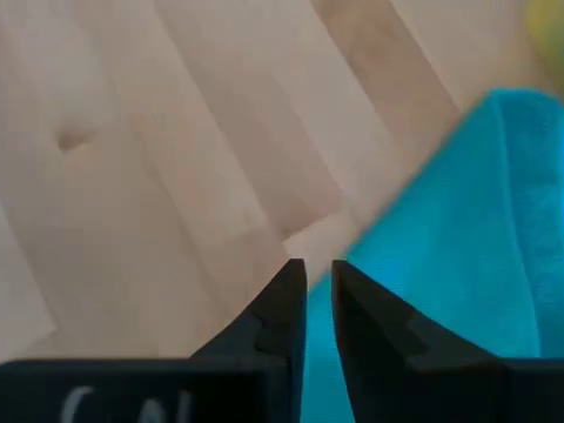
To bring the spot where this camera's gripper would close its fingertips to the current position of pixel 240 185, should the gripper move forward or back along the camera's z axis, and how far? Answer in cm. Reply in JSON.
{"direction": "forward", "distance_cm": 13.0}

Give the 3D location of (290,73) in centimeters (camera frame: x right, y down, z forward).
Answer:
(0.6, -9.0, 24.8)

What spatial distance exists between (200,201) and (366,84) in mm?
130

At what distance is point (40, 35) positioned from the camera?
256 millimetres

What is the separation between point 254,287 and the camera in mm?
230

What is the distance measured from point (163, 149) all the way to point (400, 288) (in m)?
0.167

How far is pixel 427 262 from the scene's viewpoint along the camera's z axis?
0.221m

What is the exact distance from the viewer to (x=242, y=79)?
0.815 ft

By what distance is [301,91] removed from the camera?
9.69 inches

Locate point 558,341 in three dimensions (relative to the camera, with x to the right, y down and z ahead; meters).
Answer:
(0.156, 0.073, 0.209)

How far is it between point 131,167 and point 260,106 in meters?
0.090

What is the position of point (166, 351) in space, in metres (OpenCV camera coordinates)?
(-0.068, 0.082, 0.224)

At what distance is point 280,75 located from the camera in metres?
0.248

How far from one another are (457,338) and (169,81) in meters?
0.238

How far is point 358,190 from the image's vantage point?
0.776 ft

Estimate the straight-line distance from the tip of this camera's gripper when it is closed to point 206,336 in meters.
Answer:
0.141

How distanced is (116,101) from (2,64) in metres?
0.082

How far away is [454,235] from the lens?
223 mm

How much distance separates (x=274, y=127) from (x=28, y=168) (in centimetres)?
15.7

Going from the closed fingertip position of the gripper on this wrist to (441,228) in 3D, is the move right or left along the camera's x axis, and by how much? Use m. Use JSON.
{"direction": "right", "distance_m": 0.081}

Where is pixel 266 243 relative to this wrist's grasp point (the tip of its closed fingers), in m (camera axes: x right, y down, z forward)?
(-0.023, 0.001, 0.125)

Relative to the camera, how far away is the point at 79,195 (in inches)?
9.44
